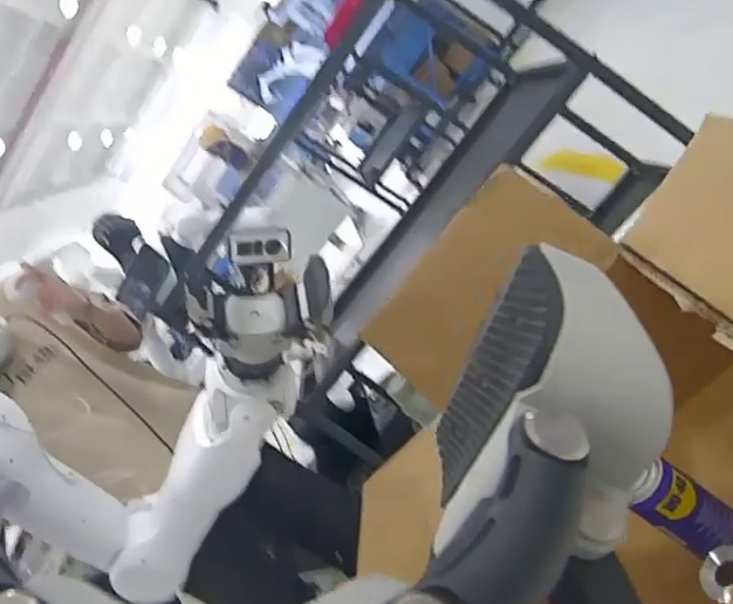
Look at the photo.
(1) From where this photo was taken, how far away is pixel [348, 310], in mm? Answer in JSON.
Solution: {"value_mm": 1174}
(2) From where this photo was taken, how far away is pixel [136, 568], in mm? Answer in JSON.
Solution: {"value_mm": 715}
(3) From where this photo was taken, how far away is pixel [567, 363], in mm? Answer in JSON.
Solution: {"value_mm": 87}
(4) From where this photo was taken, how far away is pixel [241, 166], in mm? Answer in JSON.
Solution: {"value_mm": 1101}
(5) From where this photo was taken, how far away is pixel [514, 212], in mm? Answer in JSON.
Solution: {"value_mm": 554}
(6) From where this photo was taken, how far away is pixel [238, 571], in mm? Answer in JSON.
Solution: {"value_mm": 1025}
